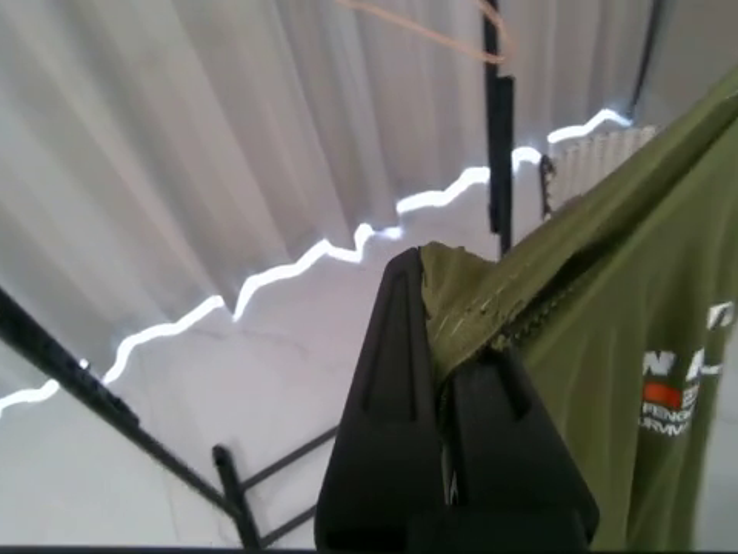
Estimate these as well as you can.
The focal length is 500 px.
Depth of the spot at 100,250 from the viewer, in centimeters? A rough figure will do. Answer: Approximately 130 cm.
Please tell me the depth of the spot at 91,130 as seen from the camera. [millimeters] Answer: Approximately 1112 mm.
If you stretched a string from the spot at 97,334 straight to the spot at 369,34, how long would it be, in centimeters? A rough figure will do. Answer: Approximately 112 cm.
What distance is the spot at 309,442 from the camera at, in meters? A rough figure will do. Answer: Approximately 1.21 m.
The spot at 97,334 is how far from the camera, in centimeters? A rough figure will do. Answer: Approximately 144 cm.
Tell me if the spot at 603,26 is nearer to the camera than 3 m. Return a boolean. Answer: True
